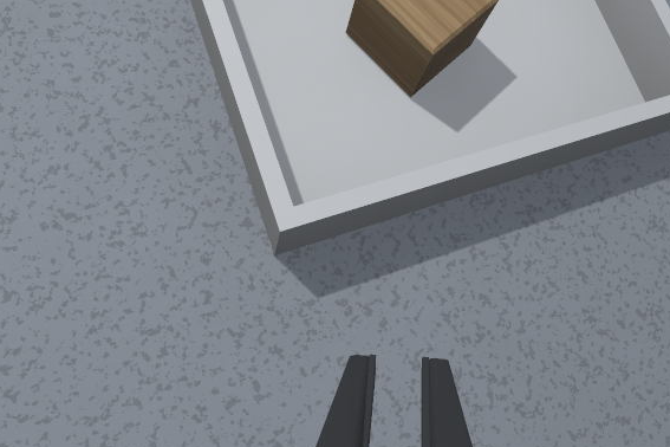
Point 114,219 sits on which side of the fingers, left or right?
left

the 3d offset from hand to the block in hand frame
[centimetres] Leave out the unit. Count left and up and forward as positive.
(-0.3, 3.2, 13.2)

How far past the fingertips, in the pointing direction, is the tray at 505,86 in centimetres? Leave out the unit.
16.0

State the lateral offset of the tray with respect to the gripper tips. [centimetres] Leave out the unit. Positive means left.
-3.5

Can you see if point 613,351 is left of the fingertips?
no

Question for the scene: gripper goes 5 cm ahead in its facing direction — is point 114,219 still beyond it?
yes

